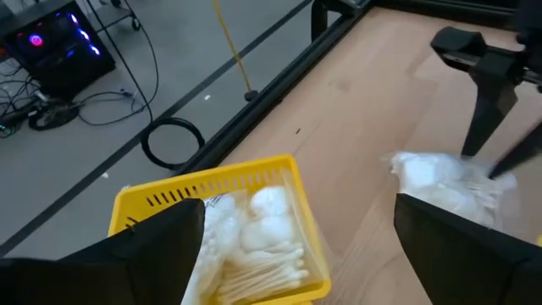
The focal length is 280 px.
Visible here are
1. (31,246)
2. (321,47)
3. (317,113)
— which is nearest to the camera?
(317,113)

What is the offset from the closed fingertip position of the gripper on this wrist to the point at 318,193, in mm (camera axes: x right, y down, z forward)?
(34, 18, 159)

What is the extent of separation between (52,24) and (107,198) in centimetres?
122.8

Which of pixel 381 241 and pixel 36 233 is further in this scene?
pixel 36 233

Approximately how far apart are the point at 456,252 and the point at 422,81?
0.323 m

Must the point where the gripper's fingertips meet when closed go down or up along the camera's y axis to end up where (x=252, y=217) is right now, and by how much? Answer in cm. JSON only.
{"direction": "down", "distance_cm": 3.0}

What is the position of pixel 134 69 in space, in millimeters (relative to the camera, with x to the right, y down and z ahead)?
(-1018, -623, 1994)

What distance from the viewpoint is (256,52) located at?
6.280 feet

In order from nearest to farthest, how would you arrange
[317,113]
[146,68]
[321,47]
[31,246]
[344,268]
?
1. [344,268]
2. [317,113]
3. [321,47]
4. [31,246]
5. [146,68]

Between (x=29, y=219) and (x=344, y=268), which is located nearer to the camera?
(x=344, y=268)

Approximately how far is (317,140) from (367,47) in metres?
0.188

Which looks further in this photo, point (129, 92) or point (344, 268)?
point (129, 92)

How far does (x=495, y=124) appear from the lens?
0.224 m

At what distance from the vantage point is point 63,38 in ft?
5.795

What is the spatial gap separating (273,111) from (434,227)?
0.911ft

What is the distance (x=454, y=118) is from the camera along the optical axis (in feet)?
0.989

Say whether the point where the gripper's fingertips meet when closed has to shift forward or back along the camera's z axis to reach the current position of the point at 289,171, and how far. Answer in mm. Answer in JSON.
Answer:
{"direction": "forward", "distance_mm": 112}

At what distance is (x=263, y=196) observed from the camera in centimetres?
21.6

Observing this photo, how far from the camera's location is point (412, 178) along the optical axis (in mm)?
232

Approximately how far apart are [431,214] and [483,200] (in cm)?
19.1

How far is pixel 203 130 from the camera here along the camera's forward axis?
59.98 inches

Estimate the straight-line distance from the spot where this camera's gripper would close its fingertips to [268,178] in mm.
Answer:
128

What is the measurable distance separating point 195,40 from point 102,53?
26.45 inches

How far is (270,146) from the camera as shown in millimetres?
312

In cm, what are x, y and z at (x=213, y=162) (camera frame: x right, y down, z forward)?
(-6.4, 0.8, 29.7)

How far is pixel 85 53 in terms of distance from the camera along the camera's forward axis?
1.887m

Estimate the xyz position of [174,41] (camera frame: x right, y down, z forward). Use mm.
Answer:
(-781, -904, 2165)
